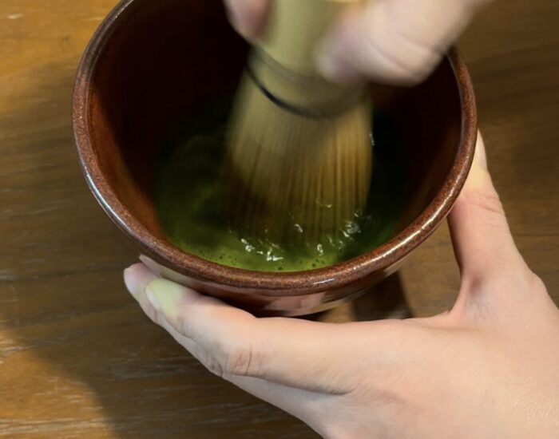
point x=233, y=165 camera range (cm): 34.6
depth margin the green matcha tea @ x=232, y=246 over the black thread on whisk @ x=302, y=109 (cm): 5.5
point x=73, y=341 depth from viewpoint (cm): 33.0
measured depth of point x=306, y=368 (cm): 28.7
range the black thread on whisk @ x=302, y=109 to the green matcha tea @ x=232, y=246 (cm): 7.2
sensor-to-point x=300, y=187 distance (cm): 33.5
